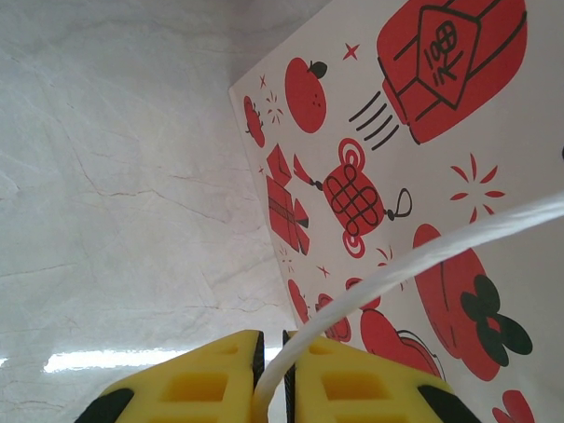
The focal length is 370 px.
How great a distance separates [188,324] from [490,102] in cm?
24.5

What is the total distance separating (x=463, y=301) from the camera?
0.14 metres

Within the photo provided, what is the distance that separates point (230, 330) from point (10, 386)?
0.15 meters

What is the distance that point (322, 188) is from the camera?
20.7 centimetres

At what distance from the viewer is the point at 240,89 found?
26.9 centimetres

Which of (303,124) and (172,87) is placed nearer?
(303,124)

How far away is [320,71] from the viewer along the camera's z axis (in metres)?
0.18

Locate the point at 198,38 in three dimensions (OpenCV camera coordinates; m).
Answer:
(-0.062, -0.128, 0.268)

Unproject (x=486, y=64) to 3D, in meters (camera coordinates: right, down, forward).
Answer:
(0.060, -0.043, 0.108)

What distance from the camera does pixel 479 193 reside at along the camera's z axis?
0.12 meters

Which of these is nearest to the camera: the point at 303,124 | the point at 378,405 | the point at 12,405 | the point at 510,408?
the point at 378,405

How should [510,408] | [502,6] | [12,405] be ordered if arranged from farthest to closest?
[12,405] > [510,408] > [502,6]

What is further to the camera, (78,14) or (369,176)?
(78,14)

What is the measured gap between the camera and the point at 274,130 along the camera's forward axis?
23.8cm

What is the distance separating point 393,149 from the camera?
151mm

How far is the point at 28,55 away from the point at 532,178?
277 millimetres

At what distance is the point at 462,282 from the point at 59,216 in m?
0.24

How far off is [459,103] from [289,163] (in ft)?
0.41

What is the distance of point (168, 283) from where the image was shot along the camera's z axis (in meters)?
0.27

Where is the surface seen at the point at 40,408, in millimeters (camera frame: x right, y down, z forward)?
(-162, 133, 239)

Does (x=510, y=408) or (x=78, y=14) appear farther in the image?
(x=78, y=14)

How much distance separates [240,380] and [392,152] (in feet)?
0.38

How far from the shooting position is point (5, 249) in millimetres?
226
